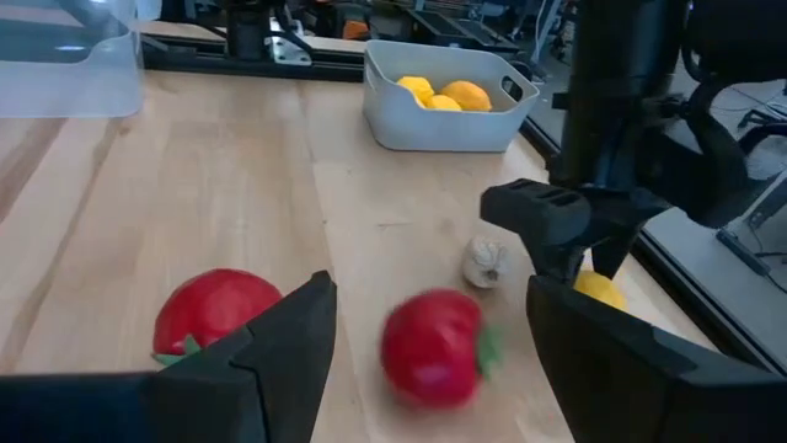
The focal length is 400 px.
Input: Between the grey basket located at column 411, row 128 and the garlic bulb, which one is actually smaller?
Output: The garlic bulb.
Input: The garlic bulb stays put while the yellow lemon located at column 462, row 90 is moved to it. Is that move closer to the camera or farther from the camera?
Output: Closer.
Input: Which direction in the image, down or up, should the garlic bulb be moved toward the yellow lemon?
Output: Up.
